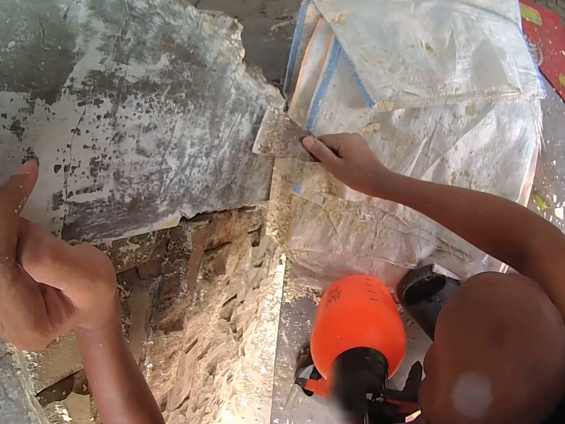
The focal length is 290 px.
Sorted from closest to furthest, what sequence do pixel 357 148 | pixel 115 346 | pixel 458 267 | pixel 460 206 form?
pixel 115 346, pixel 460 206, pixel 357 148, pixel 458 267

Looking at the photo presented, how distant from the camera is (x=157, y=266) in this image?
33.1 cm

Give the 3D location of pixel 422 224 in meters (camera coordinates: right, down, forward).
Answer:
(0.259, 0.021, 0.488)

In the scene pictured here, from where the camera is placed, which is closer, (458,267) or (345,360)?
(345,360)

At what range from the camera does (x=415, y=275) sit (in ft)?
1.58

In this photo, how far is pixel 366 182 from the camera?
1.271ft

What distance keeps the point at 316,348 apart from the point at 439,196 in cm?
26.0

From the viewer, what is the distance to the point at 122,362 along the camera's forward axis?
0.18 meters

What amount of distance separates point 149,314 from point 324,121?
1.300ft

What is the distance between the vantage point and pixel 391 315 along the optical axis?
14.39 inches

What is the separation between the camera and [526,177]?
386 millimetres

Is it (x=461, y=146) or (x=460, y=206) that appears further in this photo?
(x=461, y=146)

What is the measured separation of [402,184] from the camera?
1.150 feet

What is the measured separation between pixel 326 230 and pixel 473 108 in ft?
1.17

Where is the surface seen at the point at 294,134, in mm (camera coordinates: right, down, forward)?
(17, -112, 405)

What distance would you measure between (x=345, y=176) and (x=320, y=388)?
0.919 feet

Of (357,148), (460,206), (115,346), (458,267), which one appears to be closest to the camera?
(115,346)

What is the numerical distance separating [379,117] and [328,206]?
185 mm

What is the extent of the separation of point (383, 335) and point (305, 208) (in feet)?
0.88

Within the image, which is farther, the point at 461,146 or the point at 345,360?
the point at 461,146

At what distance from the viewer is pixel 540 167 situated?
0.41m

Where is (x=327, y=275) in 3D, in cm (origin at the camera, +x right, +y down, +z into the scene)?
(8.6, 12.3, 54.1)

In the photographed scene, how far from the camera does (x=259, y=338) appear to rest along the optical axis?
4.180 ft
